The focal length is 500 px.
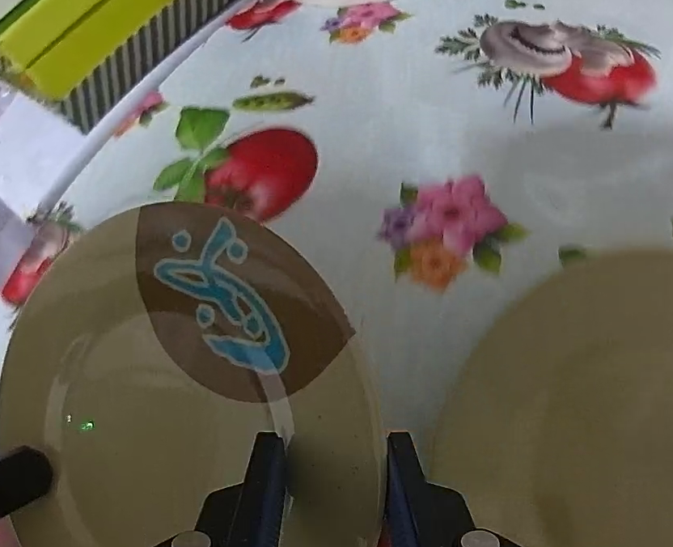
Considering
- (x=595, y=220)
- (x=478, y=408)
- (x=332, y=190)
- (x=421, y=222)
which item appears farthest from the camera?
(x=332, y=190)

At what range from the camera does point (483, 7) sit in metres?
0.27

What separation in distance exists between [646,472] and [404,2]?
298mm

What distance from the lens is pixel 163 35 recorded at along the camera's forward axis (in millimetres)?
347

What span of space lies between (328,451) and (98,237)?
9.9 centimetres

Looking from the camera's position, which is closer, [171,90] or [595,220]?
[595,220]

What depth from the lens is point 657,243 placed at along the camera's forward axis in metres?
0.17

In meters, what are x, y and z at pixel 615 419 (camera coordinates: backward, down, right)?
(-0.136, 0.045, 0.090)

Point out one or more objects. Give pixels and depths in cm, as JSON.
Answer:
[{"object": "flowered tablecloth", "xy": [571, 150], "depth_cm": 19.8}]

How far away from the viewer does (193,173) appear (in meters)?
0.27

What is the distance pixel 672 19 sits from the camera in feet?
0.73

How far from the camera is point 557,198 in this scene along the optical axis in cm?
18.9

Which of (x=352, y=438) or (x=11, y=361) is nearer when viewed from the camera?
(x=352, y=438)

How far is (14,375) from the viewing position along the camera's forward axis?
151 mm

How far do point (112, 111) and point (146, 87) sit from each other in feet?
0.11

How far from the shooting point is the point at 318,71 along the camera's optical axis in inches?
10.90

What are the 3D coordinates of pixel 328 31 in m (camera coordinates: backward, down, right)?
(-0.298, -0.159, -0.005)

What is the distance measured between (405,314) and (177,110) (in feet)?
0.71
